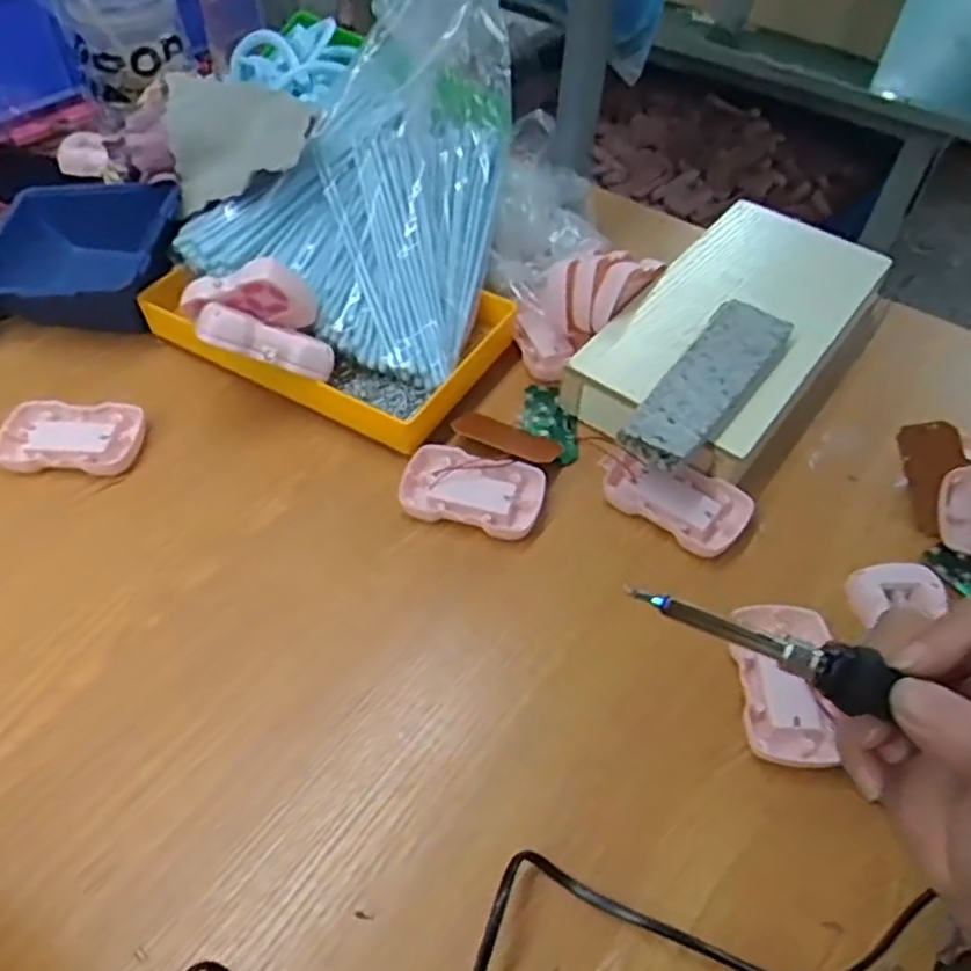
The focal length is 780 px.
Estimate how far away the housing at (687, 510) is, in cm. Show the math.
Opposite edges: (602, 461), (743, 532)
True size: about 10.1 cm
Size in pixels = sqrt((743 - 602)^2 + (532 - 461)^2) = 158 px
Distance = focal length * true size / size in pixels = 780 * 10.1 / 158 = 49.9 cm
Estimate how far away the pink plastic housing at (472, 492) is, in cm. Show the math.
Opposite edges: (402, 474), (542, 509)
True size: about 9.2 cm
Size in pixels = sqrt((542 - 402)^2 + (509 - 474)^2) = 144 px
Distance = focal length * true size / size in pixels = 780 * 9.2 / 144 = 49.8 cm
